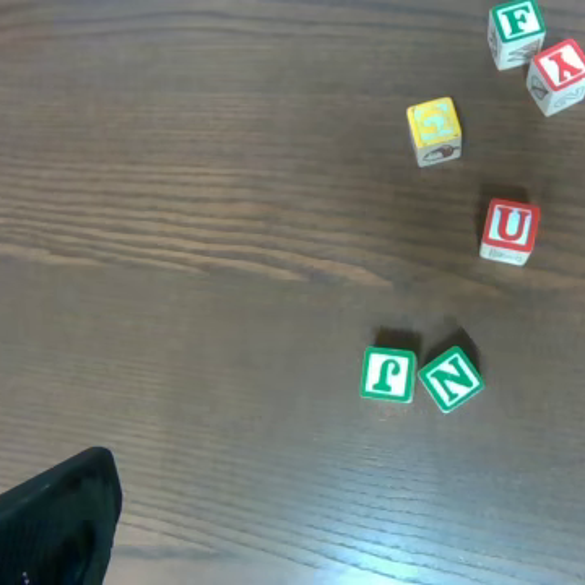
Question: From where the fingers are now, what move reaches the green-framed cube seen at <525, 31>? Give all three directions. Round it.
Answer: 10 cm to the right, 7 cm up and 32 cm forward from the fingertips.

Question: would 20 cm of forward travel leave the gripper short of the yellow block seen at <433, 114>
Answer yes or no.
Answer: Yes

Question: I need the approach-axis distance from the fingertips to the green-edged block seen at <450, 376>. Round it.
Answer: The green-edged block seen at <450, 376>: 19 cm.

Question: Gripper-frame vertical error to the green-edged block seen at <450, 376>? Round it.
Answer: The gripper's vertical error to the green-edged block seen at <450, 376>, expressed in its own frame, is 11 cm down.

